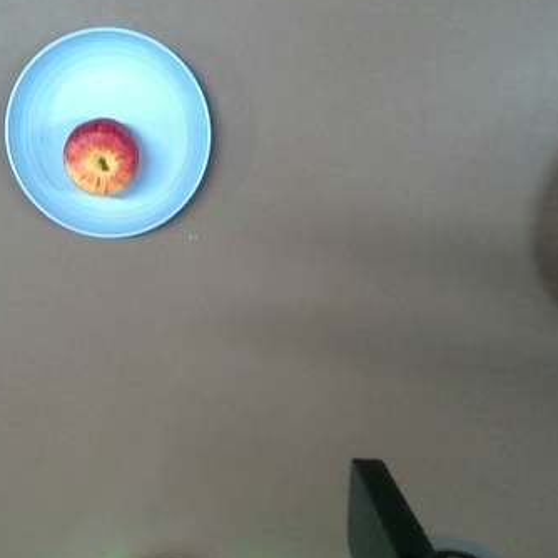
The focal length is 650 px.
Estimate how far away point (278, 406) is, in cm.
70.1
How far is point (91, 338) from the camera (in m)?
0.693
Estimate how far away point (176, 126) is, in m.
0.634
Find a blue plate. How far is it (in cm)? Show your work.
Pixel: (112, 72)
Opposite edges: (107, 29), (107, 236)
Apparent size = 236 - 29 = 207 px
Physical size ≈ 19.8 cm
Distance = focal length · physical size / apparent size = 650 · 19.8 / 207 = 62.2 cm
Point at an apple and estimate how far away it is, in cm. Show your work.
Pixel: (101, 156)
Opposite edges: (64, 157), (139, 157)
Apparent size = 139 - 64 = 75 px
Physical size ≈ 6.8 cm
Distance = focal length · physical size / apparent size = 650 · 6.8 / 75 = 58.9 cm
